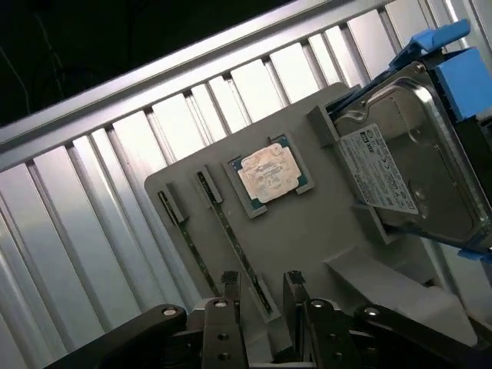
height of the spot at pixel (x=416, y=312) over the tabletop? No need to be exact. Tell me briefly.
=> The spot at pixel (x=416, y=312) is 13 cm above the tabletop.
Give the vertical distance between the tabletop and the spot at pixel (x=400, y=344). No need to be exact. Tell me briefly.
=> The spot at pixel (x=400, y=344) is 19 cm above the tabletop.
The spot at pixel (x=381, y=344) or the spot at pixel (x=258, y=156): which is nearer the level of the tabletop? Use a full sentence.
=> Of the spot at pixel (x=381, y=344) and the spot at pixel (x=258, y=156), the spot at pixel (x=258, y=156) is lower.
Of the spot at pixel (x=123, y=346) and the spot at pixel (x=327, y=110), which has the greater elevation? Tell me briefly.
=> The one that's higher is the spot at pixel (x=123, y=346).
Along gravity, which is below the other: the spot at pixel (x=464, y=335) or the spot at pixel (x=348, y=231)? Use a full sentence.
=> Of the spot at pixel (x=464, y=335) and the spot at pixel (x=348, y=231), the spot at pixel (x=348, y=231) is lower.
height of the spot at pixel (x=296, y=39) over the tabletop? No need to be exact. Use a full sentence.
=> Measured up from the tabletop, the spot at pixel (x=296, y=39) is at 0 cm.
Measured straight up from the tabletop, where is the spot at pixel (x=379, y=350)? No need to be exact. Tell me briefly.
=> The spot at pixel (x=379, y=350) is 19 cm above the tabletop.
